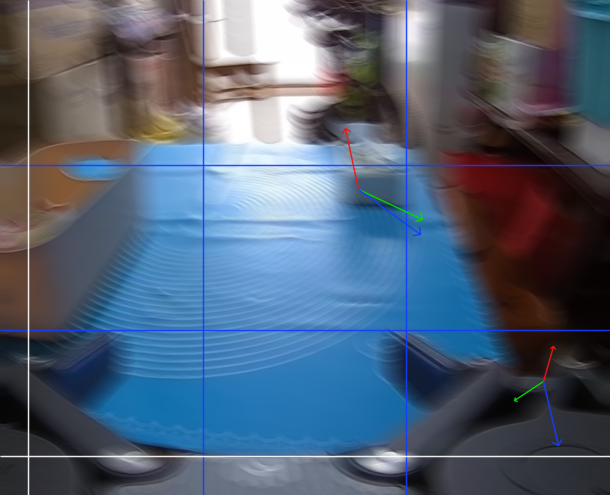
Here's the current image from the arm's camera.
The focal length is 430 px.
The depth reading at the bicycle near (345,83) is 1203 millimetres.
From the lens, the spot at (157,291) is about 446 millimetres away.
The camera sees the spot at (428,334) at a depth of 396 millimetres.
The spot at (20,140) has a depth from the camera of 1050 millimetres.
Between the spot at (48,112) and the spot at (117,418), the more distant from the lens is the spot at (48,112).
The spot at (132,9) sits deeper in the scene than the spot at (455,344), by 1008 millimetres.
